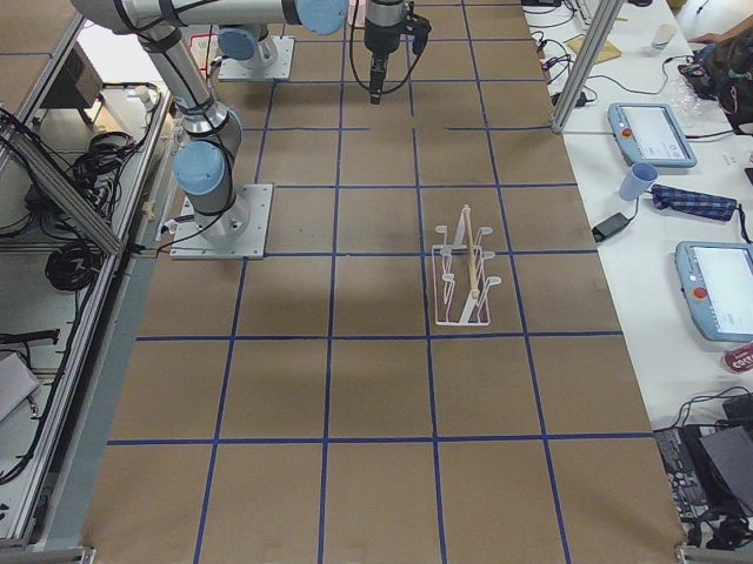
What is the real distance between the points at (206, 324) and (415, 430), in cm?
56.9
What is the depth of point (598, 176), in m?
1.41
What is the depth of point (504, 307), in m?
1.10
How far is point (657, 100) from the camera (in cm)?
158.6
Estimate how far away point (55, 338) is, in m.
1.77
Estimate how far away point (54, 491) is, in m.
1.63
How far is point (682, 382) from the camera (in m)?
1.08
